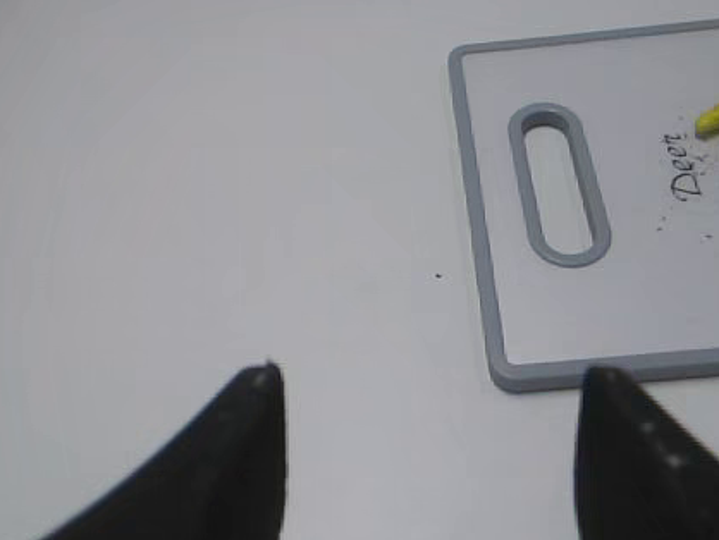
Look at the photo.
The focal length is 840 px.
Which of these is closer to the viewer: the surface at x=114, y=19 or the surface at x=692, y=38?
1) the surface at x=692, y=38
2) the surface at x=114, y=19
1)
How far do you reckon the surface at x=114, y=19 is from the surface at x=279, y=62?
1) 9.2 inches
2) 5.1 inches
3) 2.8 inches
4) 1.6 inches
2)
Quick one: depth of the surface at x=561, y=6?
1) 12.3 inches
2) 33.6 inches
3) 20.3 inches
3)
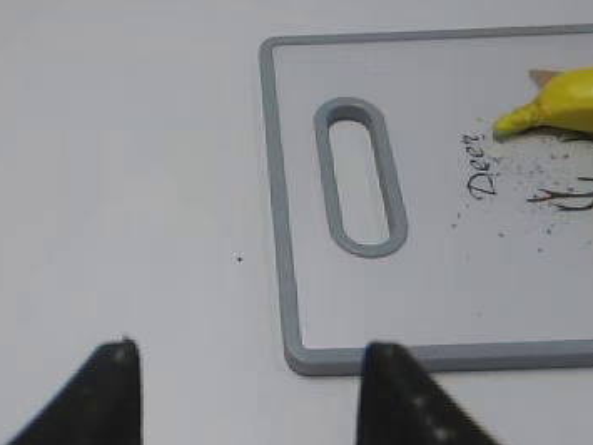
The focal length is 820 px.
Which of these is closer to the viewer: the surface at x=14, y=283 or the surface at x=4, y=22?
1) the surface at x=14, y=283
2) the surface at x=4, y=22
1)
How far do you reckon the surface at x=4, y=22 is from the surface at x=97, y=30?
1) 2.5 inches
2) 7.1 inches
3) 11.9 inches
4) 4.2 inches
1)
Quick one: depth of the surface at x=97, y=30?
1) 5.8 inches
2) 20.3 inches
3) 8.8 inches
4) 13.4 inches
2)
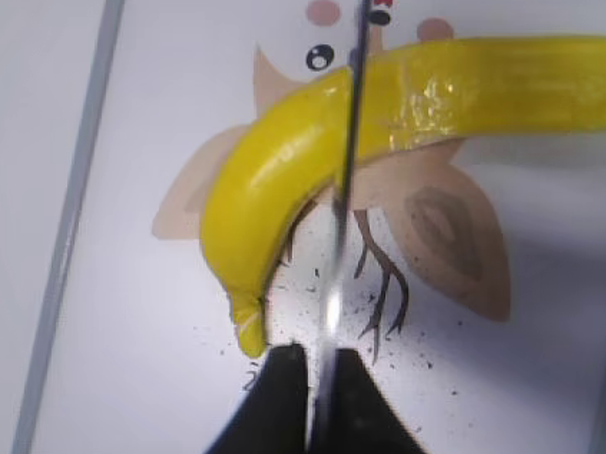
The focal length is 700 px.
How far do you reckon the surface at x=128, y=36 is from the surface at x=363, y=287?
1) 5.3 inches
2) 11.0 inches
1)
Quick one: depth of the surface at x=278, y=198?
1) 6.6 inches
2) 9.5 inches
2)
